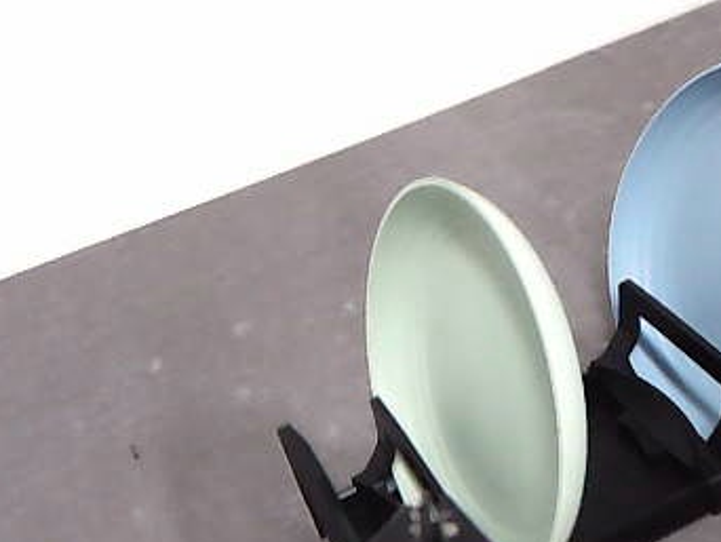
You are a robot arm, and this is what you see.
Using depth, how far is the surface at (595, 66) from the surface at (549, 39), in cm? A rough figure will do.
5
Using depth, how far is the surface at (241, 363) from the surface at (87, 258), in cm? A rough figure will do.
23
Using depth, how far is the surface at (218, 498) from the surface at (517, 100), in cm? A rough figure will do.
46
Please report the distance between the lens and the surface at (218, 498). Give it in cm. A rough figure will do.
57
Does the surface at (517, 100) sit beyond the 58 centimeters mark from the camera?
yes
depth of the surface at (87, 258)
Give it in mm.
824
